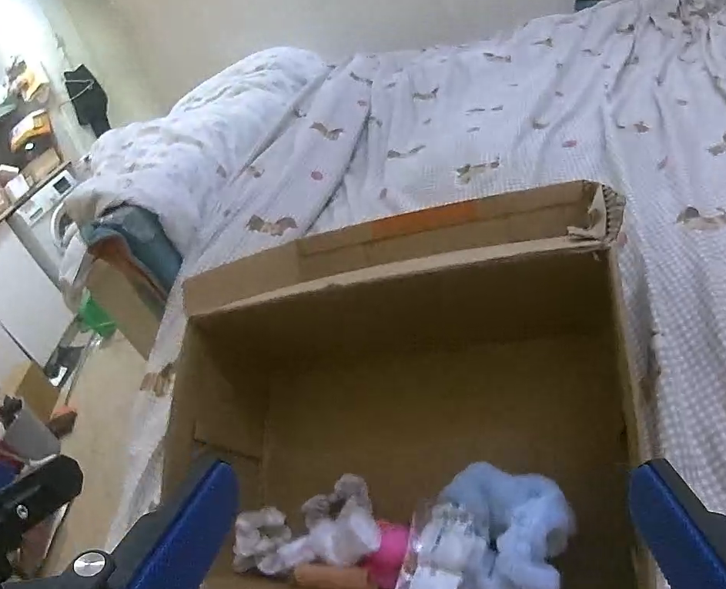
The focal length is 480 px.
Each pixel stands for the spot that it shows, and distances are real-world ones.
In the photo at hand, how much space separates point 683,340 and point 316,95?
3.176 ft

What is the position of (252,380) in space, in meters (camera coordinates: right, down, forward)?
(-0.091, 0.069, 0.378)

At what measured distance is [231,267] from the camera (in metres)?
0.387

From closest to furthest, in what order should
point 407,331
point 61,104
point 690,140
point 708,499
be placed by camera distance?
point 708,499, point 407,331, point 690,140, point 61,104

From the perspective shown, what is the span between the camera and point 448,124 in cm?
82.8

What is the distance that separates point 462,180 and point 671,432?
471 millimetres

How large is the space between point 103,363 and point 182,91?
1.236m

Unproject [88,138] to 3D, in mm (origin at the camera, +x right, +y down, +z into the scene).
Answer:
(-1972, -1109, 2815)

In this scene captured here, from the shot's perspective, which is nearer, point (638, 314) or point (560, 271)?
point (560, 271)

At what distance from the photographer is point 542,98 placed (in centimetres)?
81.4

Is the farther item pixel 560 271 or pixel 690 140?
pixel 690 140

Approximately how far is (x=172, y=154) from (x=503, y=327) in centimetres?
65.5

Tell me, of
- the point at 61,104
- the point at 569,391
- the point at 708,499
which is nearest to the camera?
the point at 708,499

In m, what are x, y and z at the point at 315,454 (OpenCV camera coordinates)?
(-0.039, 0.121, 0.347)

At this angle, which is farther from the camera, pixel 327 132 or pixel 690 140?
pixel 327 132

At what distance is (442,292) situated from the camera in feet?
0.884

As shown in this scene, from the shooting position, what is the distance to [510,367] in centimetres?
31.0

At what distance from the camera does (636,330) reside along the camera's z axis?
1.058ft

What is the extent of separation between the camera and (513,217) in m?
0.398

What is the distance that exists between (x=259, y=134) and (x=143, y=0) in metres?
1.235

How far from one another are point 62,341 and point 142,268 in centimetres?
235.7

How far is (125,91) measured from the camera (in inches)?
120.91

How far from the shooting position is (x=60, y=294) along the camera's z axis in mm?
2498
